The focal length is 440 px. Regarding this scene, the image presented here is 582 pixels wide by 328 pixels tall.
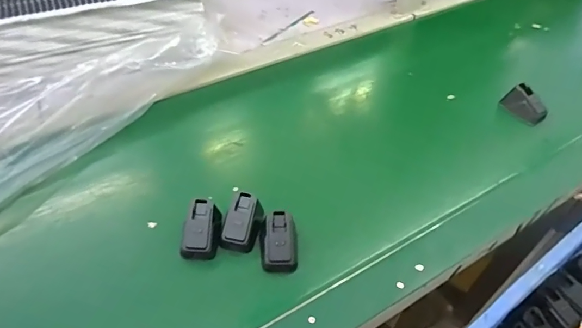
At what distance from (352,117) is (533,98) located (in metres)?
0.418

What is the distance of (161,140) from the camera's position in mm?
723

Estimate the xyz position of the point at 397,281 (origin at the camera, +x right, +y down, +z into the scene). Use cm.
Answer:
(12.1, 13.4, 49.8)

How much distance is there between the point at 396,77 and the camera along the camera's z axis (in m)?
1.001

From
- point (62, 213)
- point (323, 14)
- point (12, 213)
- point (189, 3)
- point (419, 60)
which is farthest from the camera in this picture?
point (419, 60)

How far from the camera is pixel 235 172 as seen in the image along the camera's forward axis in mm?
940

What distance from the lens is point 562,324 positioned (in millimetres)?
596

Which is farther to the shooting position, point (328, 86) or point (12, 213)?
point (328, 86)

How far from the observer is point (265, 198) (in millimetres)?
1030

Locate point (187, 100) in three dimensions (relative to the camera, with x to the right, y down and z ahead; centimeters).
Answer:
(-17.1, -10.4, 71.8)

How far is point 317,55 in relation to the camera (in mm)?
880

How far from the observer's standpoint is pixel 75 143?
615 millimetres

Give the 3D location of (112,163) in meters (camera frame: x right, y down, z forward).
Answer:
(-0.269, 0.000, 0.658)

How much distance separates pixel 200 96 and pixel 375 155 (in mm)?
525

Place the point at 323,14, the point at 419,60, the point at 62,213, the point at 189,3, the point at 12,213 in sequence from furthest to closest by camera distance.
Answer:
the point at 419,60
the point at 323,14
the point at 189,3
the point at 62,213
the point at 12,213

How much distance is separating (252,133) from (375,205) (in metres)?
0.421

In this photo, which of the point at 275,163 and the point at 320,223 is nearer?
the point at 275,163

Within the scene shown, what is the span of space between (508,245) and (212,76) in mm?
914

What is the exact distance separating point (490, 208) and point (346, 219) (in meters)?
0.618

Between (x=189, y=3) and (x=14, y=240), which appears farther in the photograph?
(x=189, y=3)

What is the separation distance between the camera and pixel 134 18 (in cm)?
66.9

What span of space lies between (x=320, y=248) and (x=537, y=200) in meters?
0.630

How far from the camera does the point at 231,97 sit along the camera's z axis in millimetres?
802
